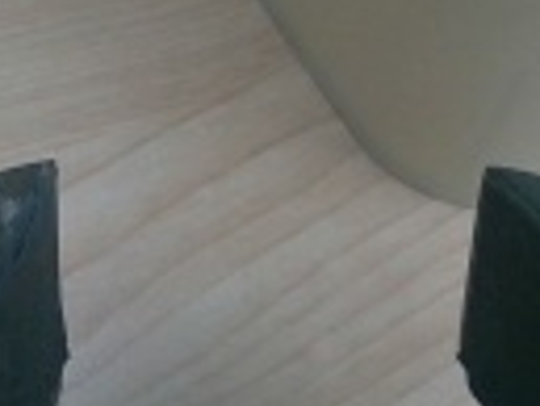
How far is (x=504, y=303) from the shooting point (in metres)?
0.099

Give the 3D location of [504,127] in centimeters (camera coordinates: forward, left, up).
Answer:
(14.7, -3.6, 1.2)

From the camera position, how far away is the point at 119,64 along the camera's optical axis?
0.173 m

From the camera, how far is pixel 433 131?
6.10 inches

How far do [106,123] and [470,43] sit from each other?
6.6 cm

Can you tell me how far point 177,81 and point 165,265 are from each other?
40mm

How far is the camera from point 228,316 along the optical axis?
5.84 inches

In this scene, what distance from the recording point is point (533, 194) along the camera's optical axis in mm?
98

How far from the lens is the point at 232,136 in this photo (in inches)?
6.63

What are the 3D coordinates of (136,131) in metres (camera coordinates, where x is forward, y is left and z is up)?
(0.166, 0.025, 0.013)

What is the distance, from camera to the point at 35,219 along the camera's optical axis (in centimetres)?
9.3

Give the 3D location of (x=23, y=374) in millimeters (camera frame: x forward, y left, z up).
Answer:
(86, 24, -17)

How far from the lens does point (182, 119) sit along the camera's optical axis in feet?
0.553

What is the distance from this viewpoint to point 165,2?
18.4 cm

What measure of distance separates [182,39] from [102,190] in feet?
0.127
